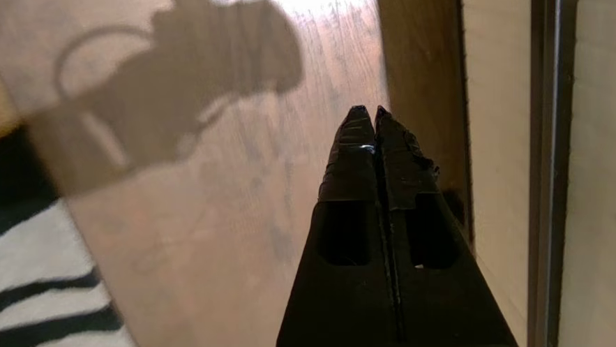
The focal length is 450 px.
am i right that point (540,272) is further from camera than point (264,125)
(Y/N)
N.
Which object, point (271,294) or point (483,158), has more distance to the camera?
point (271,294)
What distance is point (239,201) from the camera at in millimetres? Roughly is fine. Leave out the unit.
553
